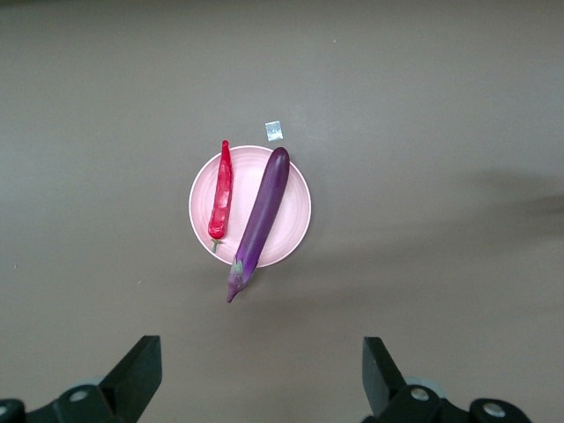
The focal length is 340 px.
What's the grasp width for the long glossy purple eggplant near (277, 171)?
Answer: 3.8 centimeters
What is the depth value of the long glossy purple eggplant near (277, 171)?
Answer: 52.7 centimeters
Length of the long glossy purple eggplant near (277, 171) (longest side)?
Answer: 24.9 centimeters
